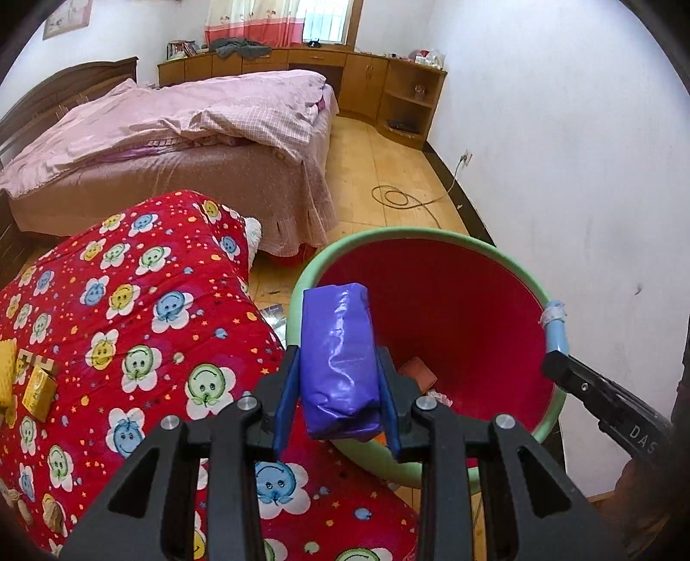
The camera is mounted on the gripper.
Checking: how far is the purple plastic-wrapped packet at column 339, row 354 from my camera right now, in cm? Approximately 10.5 cm.
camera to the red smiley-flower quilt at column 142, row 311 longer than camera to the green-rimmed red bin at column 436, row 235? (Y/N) N
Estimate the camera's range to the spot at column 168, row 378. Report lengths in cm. About 14.1 cm.
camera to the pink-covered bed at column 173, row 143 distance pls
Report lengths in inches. Its depth is about 23.5 in.
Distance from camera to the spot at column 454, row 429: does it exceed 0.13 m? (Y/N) N
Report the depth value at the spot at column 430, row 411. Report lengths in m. 0.073 m or so.
